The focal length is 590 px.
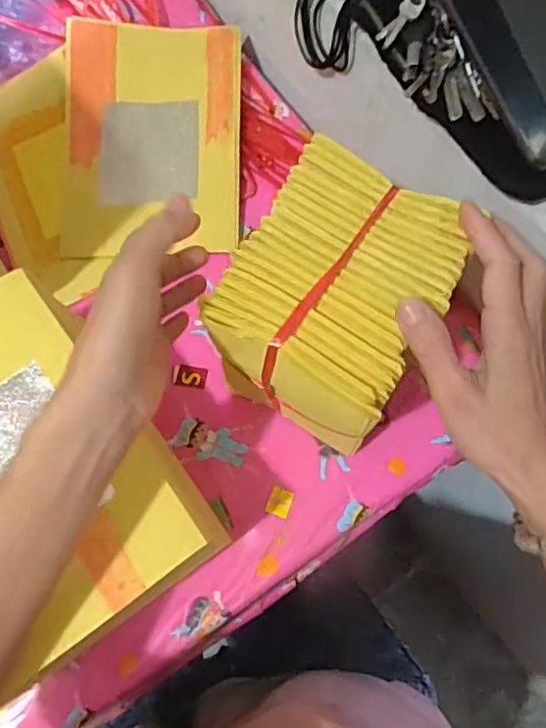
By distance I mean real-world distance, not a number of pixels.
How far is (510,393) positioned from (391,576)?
91.5cm

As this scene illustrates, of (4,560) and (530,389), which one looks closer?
(4,560)

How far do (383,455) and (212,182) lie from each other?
280mm

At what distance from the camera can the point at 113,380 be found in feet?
0.941

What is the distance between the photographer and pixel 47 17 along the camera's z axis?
56.6cm

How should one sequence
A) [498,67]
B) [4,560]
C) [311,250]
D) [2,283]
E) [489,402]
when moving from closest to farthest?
[4,560], [489,402], [311,250], [2,283], [498,67]

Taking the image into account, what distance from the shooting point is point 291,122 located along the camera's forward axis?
56.8 cm

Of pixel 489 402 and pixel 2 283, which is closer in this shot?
pixel 489 402

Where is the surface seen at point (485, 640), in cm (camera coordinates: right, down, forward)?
(39.7, 51.5, 110.4)

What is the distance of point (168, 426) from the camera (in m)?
0.482

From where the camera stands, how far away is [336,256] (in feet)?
1.125

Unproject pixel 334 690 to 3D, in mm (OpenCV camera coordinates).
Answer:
(51, 269, 487)

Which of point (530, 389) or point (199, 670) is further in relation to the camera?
point (199, 670)

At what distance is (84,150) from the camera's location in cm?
54.3

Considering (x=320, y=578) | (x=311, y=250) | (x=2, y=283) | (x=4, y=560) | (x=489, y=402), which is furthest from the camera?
(x=320, y=578)

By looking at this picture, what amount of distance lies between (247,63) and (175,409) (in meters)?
0.352

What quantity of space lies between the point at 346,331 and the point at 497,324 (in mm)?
81

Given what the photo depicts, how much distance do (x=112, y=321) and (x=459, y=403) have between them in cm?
18.5

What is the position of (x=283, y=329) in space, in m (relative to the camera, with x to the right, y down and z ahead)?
(0.006, -0.019, 0.330)

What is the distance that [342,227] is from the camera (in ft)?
1.139

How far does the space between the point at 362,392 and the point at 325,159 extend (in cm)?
14.8

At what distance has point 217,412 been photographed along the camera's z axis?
485 millimetres

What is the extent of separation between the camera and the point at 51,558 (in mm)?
287
